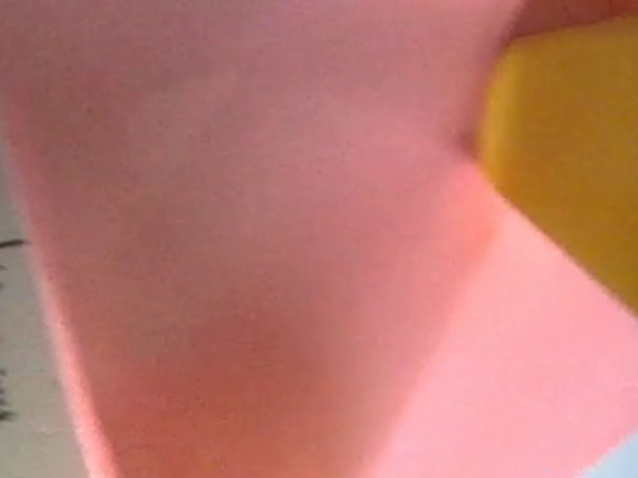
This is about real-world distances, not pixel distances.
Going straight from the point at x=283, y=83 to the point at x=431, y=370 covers 4.3 cm.
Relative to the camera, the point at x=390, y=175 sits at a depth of 9.6 cm.
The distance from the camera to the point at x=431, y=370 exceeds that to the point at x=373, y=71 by 2.2 cm.
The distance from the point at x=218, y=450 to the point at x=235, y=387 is 0.7 cm.
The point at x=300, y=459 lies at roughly 10.4 cm from the camera.
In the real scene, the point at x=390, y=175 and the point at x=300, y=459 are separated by 3.3 cm, point to point.
